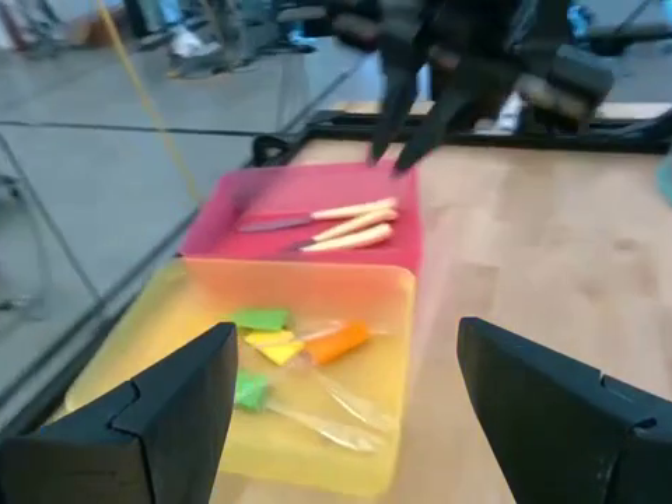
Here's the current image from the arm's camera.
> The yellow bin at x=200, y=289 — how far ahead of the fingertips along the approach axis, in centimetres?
35.4 cm.
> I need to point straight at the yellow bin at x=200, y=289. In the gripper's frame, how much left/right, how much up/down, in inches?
Left 4.8 in, then down 5.7 in.
